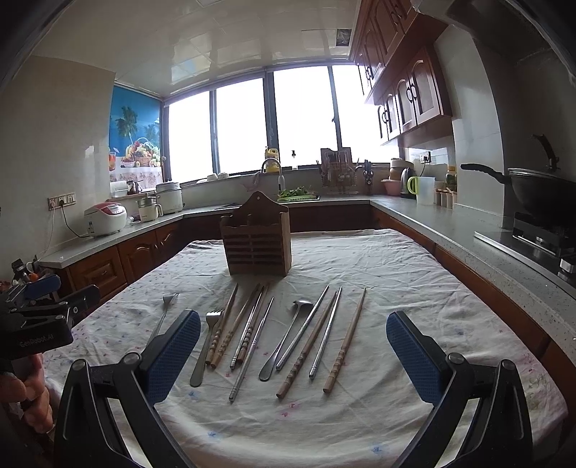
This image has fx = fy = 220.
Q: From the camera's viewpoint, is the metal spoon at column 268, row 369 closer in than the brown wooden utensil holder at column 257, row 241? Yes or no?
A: Yes.
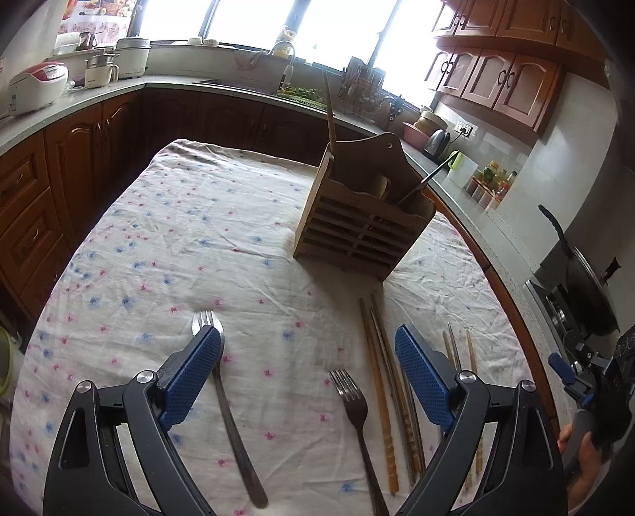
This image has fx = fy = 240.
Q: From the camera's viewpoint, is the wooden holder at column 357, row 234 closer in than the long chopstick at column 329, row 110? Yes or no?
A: No.
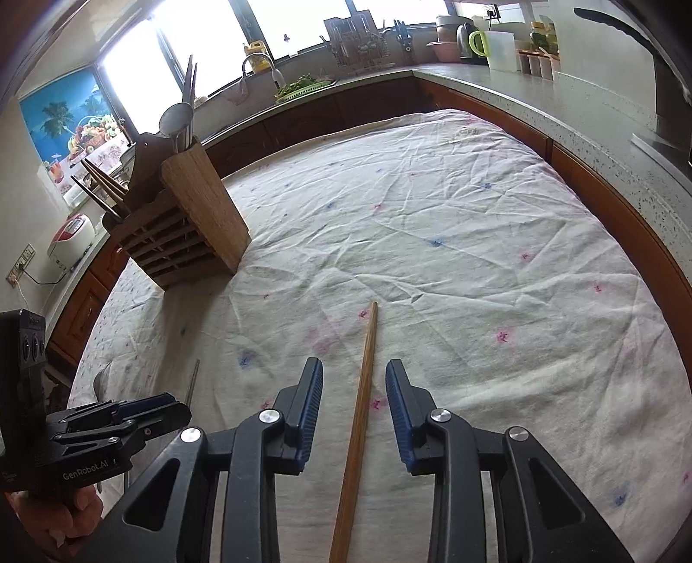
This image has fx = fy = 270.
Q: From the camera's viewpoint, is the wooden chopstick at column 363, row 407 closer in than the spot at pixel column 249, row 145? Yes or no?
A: Yes.
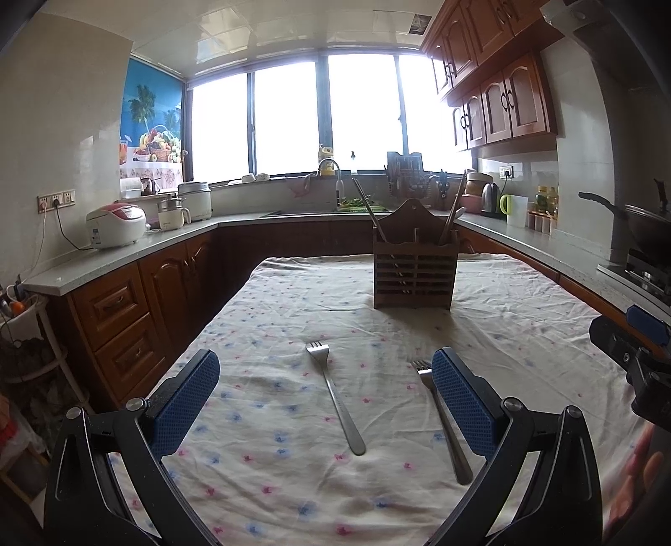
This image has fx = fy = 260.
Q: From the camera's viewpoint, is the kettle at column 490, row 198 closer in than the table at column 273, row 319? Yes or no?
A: No.
